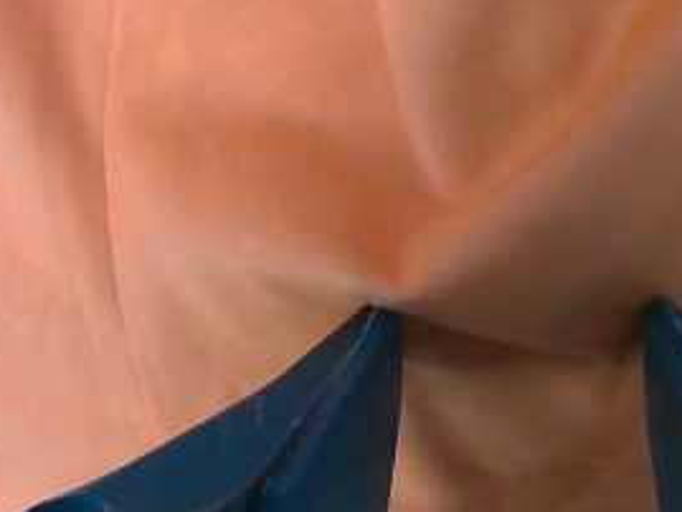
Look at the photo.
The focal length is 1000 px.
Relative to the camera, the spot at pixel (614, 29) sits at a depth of 12.6 centimetres.
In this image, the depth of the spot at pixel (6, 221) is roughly 17.8 centimetres.
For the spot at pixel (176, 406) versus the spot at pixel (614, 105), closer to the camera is the spot at pixel (614, 105).
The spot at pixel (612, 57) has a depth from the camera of 12.6 centimetres.
